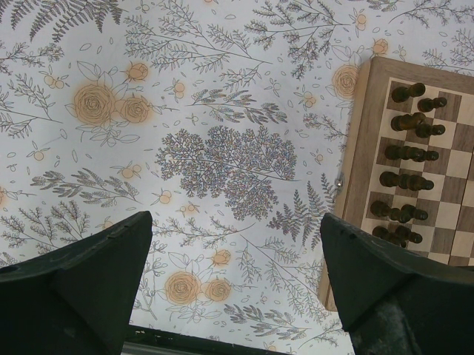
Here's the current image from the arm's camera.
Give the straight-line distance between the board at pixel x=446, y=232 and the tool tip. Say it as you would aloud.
Three hundred seventeen millimetres.
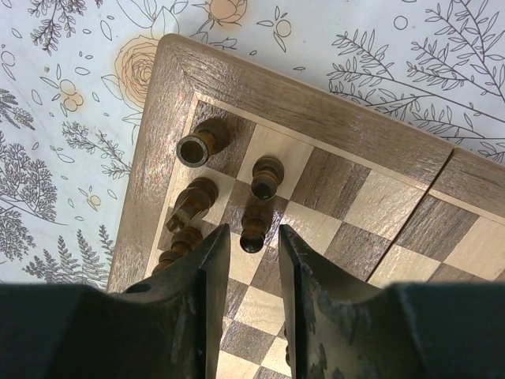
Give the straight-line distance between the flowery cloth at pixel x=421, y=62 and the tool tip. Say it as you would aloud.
One hundred eighteen millimetres.
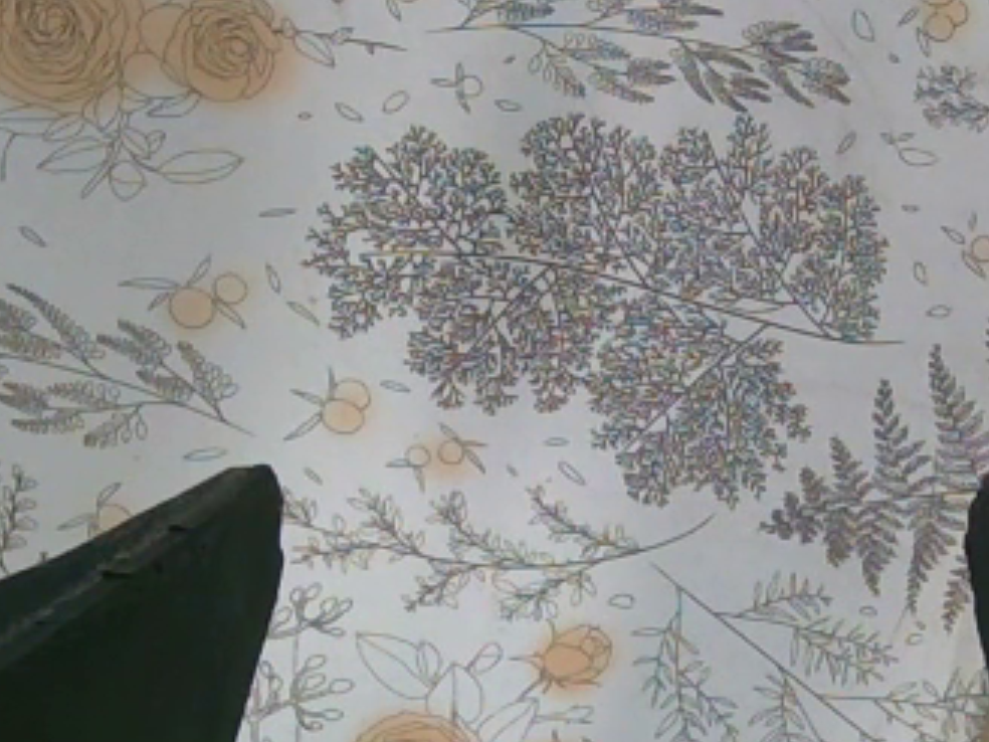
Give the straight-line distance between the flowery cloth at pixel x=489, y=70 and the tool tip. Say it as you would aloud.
One hundred eighty-six millimetres.
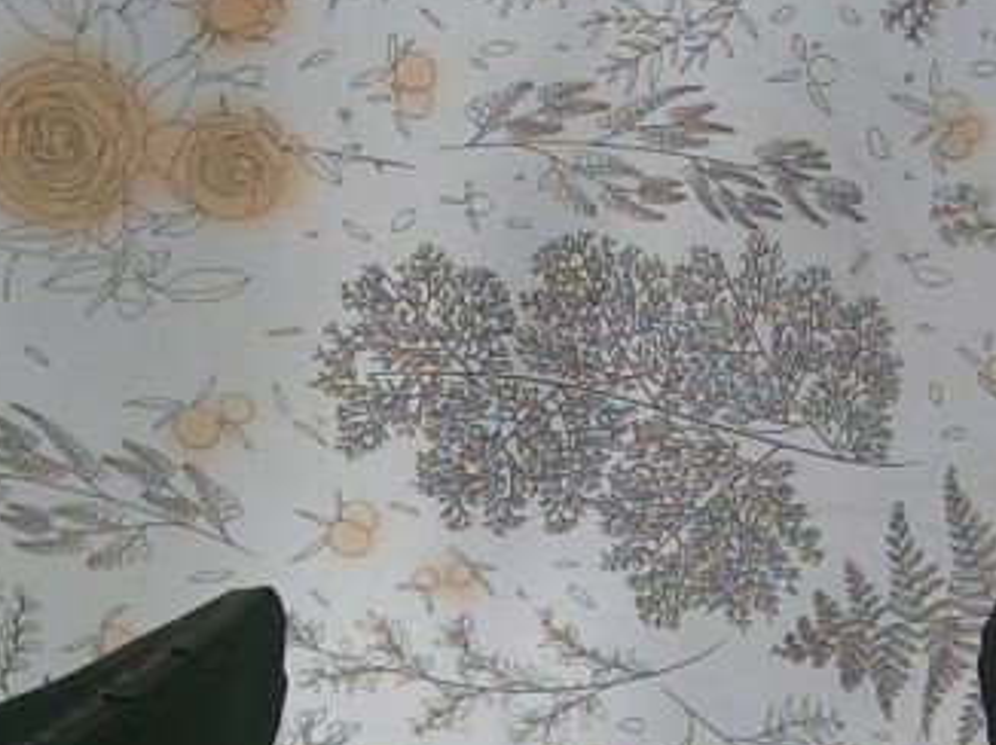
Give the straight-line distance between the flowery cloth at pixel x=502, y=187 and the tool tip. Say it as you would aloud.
One hundred eighty-six millimetres.
